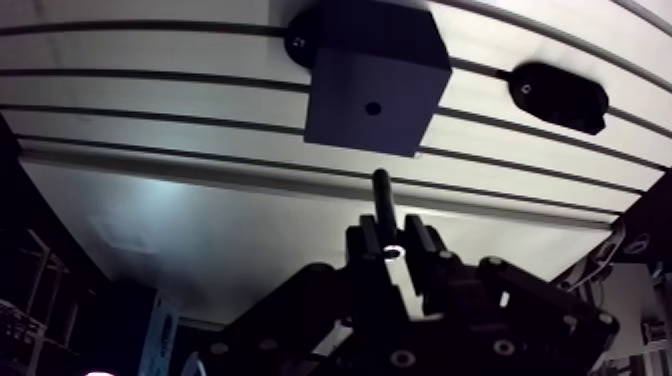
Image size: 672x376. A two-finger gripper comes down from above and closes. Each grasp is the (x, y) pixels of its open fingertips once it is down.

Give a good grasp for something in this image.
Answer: [[534, 119], [554, 63]]

